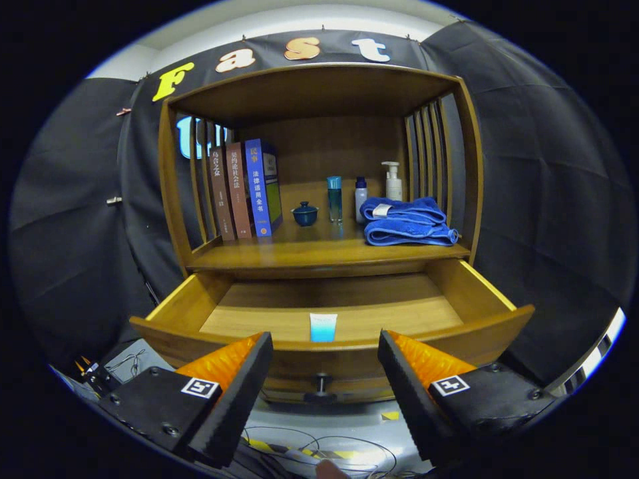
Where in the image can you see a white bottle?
(361, 199)

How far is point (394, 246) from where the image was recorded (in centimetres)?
39.2

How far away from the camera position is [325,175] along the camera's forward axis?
2.096ft

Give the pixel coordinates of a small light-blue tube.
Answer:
[323, 327]

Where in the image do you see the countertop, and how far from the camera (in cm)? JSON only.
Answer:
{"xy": [308, 251], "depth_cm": 40.9}

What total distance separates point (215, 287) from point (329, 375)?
1.140 feet

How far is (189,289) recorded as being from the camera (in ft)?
1.16

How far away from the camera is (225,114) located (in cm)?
41.7

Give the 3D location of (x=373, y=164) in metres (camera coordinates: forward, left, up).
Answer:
(0.620, -0.164, 0.265)

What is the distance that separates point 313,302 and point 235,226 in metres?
0.28

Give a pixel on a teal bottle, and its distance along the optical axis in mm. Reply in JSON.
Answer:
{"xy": [334, 199], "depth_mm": 565}

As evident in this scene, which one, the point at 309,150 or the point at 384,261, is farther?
the point at 309,150

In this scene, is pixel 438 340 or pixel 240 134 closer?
pixel 438 340

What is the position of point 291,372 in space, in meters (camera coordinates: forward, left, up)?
(0.203, 0.034, -0.172)

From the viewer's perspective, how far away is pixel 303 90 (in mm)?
344

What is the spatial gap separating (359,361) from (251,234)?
417 millimetres

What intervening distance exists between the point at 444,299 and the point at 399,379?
382mm

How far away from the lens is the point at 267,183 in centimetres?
50.5

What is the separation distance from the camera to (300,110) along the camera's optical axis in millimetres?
478

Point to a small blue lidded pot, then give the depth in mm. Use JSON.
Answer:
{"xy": [304, 213], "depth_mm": 554}

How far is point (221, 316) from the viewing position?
39.8 cm

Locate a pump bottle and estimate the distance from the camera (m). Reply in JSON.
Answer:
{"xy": [392, 181], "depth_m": 0.540}

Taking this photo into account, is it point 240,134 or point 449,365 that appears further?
point 240,134
